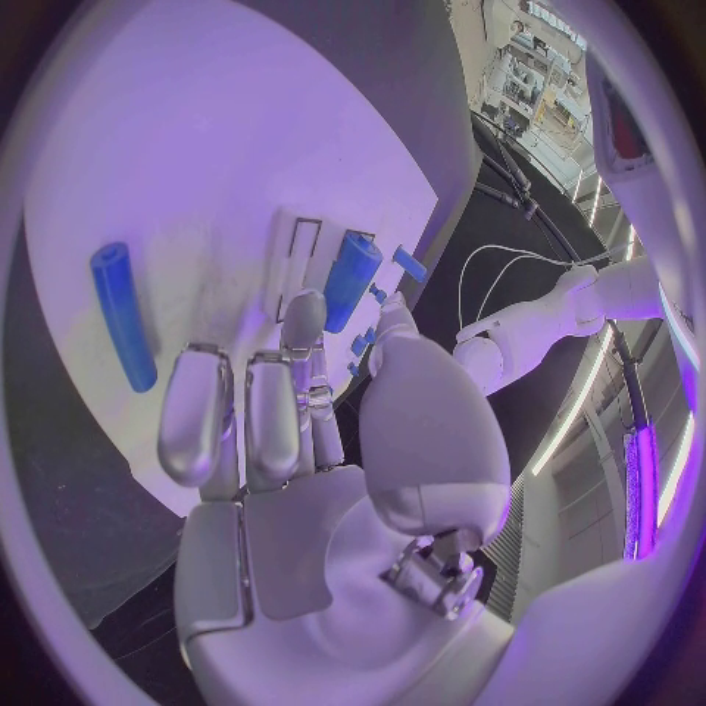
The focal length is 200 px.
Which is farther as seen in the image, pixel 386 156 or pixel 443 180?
pixel 443 180

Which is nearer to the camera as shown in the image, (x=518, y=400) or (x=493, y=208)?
(x=493, y=208)

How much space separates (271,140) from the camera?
0.211 ft

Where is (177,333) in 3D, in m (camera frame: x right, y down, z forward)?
(-0.083, -0.008, 0.077)

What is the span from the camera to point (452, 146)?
206 millimetres

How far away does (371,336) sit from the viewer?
31.8cm

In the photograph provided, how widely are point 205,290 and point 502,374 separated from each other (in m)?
0.40

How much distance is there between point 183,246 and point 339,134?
0.306 ft

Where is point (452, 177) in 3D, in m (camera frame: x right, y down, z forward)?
(0.187, -0.248, 0.271)

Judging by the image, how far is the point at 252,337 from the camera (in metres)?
0.13

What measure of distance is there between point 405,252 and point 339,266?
13.3 cm

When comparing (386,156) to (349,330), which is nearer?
(386,156)

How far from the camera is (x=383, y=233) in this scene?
7.43 inches

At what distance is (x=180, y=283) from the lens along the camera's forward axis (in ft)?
0.22

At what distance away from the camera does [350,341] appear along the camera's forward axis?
29.4 cm

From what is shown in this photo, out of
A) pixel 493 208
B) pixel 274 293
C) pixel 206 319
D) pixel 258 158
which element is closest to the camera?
pixel 258 158

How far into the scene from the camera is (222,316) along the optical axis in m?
0.10

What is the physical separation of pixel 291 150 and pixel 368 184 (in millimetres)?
75

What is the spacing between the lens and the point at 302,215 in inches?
4.07

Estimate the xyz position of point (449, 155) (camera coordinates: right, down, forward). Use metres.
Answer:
(0.151, -0.231, 0.214)

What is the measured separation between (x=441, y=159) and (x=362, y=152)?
0.605 feet

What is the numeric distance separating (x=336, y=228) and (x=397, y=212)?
0.12 m

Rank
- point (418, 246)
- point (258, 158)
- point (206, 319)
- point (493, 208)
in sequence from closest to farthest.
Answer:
point (258, 158) < point (206, 319) < point (418, 246) < point (493, 208)
